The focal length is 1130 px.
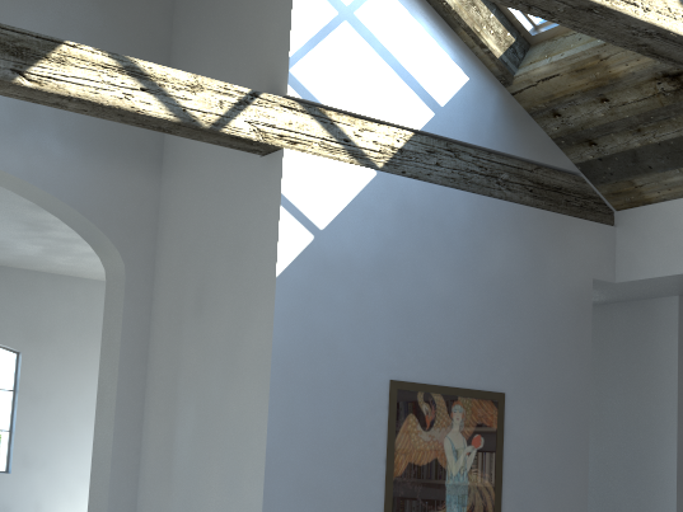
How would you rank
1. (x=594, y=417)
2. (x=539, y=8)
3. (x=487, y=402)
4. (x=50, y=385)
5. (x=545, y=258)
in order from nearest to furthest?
1. (x=539, y=8)
2. (x=487, y=402)
3. (x=545, y=258)
4. (x=594, y=417)
5. (x=50, y=385)

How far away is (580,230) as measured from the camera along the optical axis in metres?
6.27

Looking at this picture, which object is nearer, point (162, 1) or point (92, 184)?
point (92, 184)

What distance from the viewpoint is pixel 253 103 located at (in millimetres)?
5141

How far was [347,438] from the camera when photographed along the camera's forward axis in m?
5.19

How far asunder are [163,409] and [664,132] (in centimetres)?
290

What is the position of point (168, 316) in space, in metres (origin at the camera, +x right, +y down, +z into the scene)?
(-0.91, 0.32, 5.91)

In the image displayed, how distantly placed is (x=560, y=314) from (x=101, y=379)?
2.51m

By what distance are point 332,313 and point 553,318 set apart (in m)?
1.44

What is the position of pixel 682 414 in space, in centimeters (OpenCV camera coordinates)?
(196, 92, 657)

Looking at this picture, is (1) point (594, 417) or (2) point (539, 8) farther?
(1) point (594, 417)

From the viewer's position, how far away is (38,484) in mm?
10809

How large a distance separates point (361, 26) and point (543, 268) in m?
1.62

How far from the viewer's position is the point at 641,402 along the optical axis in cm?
677

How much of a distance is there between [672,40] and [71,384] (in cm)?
849

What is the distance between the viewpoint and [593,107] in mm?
5863

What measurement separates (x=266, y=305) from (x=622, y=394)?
9.11ft

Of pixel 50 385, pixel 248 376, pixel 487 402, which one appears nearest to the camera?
pixel 248 376

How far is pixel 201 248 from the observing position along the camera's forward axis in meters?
5.71

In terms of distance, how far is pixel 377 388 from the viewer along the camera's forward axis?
5324mm

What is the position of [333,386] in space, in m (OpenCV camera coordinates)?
(-0.04, 0.60, 5.18)

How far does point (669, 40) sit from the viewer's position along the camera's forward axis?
3810 millimetres

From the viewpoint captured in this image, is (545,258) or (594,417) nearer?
(545,258)
